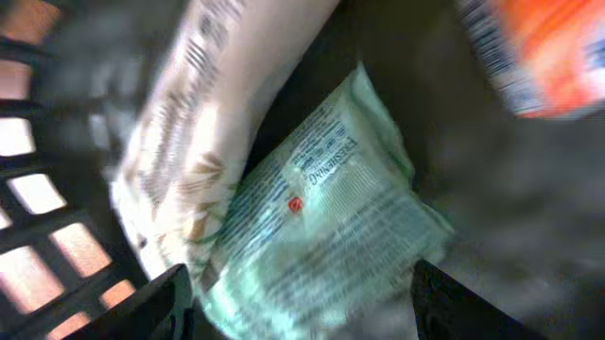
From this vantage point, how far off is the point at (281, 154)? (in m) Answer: about 0.121 meters
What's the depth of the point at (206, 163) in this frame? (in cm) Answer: about 11.5 centimeters
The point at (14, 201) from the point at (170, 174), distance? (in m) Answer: about 0.076 meters
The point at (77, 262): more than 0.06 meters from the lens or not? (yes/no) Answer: yes
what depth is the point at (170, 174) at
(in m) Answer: about 0.120 meters
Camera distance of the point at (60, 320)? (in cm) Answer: about 12.2 centimeters
